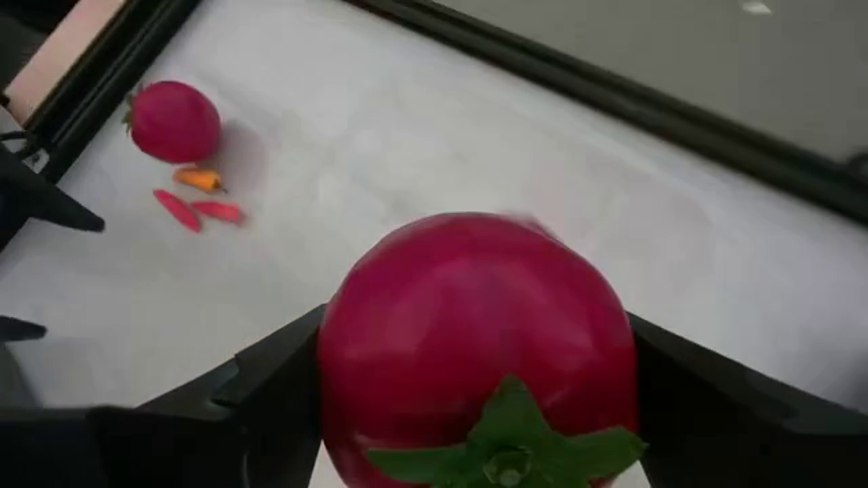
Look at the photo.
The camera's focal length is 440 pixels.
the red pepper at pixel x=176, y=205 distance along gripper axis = 0.264m.
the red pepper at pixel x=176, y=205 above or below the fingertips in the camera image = Above.
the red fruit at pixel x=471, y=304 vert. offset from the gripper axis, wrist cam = Up by 0.020m.
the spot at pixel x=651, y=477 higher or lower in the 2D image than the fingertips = Lower.
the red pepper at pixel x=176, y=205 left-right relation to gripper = Left.
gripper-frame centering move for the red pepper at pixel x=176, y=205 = Left by 0.232m, down by 0.043m.
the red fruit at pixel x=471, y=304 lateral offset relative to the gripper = Left by 0.004m.
